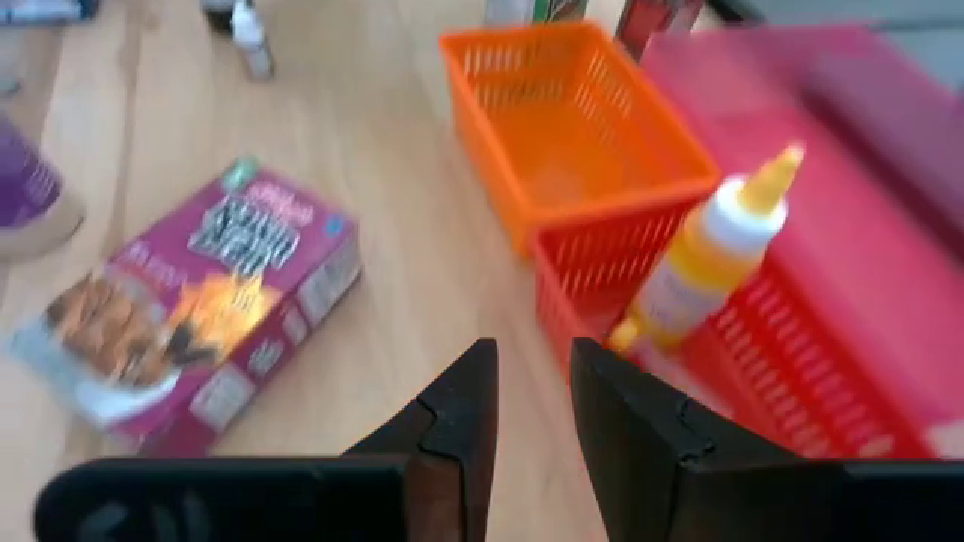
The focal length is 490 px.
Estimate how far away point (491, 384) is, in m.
0.08
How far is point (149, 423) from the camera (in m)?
0.17
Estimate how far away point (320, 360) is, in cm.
22.9
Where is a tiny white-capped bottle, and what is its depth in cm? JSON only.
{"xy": [249, 36], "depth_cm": 31.4}
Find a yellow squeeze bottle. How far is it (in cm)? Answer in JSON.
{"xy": [711, 258], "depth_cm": 18.9}
